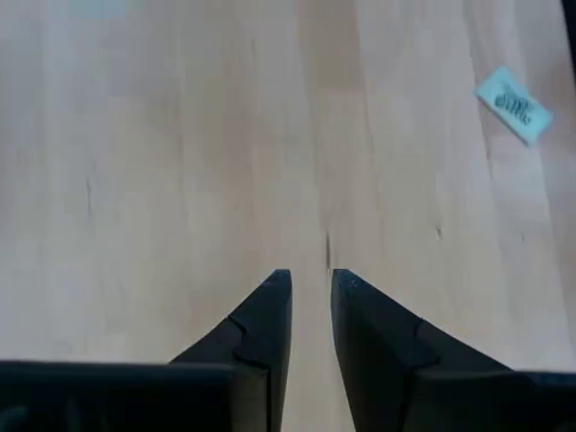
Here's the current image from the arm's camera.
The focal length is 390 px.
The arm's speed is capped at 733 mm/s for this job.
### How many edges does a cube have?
Twelve edges

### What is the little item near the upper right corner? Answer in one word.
Packet

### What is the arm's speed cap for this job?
733 mm/s

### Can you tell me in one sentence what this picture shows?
A dark two-fingered gripper is held over a pale wooden surface with a small light blue-green packet lying on it.

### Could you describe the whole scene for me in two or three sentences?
The view looks down on a light wooden surface with visible grain and a few dark marks. Two black gripper fingers reach in from the bottom edge, and a small pale teal packet with dark lettering lies toward the upper right. Most of the surface is empty.

